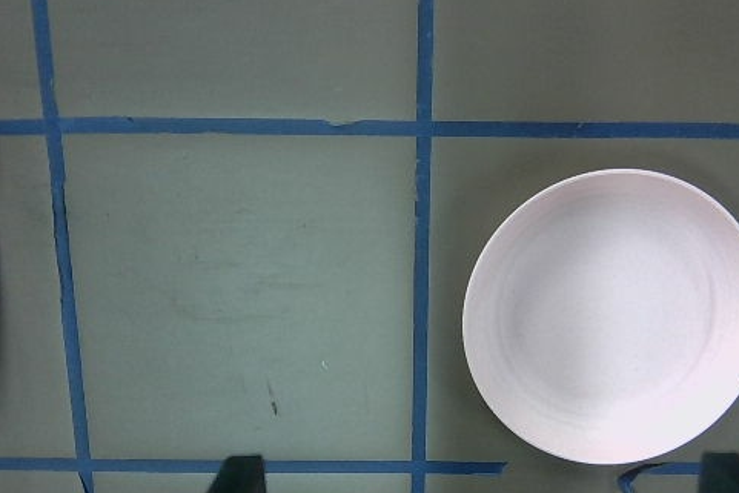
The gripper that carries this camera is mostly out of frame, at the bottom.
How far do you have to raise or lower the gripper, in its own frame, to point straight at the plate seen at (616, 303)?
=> The up/down offset of the plate seen at (616, 303) from the tool axis, in the end effector's frame, is 3 centimetres down.
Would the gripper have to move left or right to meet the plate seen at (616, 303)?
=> To grasp the plate seen at (616, 303), the jaws have to slide right.
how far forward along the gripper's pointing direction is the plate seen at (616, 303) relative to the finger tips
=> The remaining forward travel before the fingers are even with the plate seen at (616, 303) is 33 centimetres.
